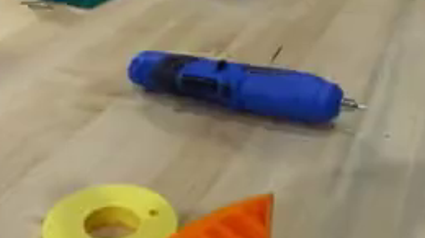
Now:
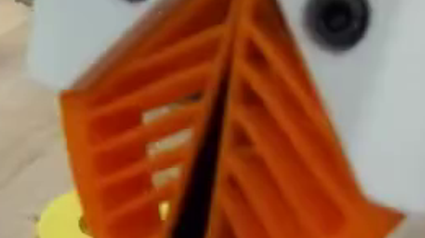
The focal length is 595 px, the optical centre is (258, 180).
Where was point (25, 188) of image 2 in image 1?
[30, 190]
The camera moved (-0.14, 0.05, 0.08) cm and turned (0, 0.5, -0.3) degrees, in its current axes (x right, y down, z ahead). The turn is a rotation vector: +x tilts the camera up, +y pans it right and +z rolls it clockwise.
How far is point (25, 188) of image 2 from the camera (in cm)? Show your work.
Same point in image 1: (30, 190)
Lens distortion: small
With the camera's turn undone = (30, 190) rotated by (0, -0.5, 0.3) degrees = (24, 189)
Shift in x = 24 - 25 = -1 px, too small to triangulate
Depth by eye: about 44.8 cm
